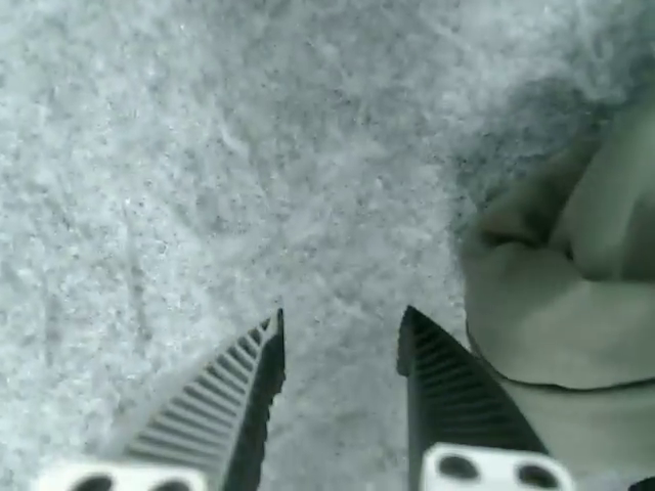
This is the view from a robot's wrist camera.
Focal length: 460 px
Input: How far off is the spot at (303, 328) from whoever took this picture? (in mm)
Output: 185mm from the camera.
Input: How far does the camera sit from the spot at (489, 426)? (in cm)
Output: Looks like 8.5cm.
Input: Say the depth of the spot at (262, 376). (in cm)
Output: Estimated at 10.2cm.
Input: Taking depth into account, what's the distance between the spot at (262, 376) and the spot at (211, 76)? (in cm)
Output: Roughly 9.7cm.
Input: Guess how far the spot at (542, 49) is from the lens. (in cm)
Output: About 14.8cm.
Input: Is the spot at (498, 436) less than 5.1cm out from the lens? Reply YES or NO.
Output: NO
